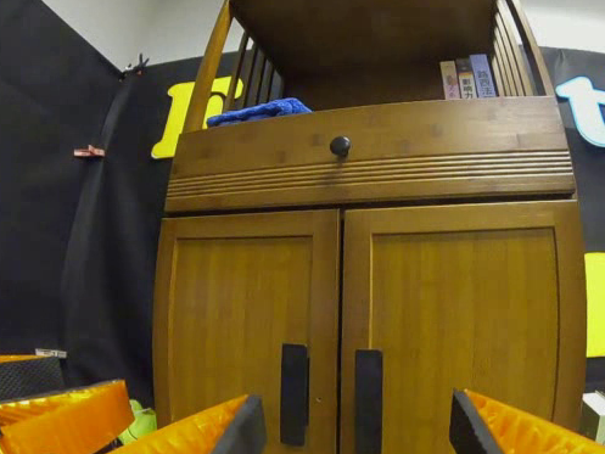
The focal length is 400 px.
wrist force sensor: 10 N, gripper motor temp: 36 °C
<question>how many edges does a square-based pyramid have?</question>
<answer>Eight edges.</answer>
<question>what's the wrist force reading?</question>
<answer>The wrist force sensor reads 10 N.</answer>
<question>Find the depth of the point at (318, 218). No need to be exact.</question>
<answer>480 mm</answer>
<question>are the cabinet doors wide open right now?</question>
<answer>No, both doors look shut.</answer>
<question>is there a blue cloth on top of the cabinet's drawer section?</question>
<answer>Yes, on the left side.</answer>
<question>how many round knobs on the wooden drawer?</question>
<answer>Just one.</answer>
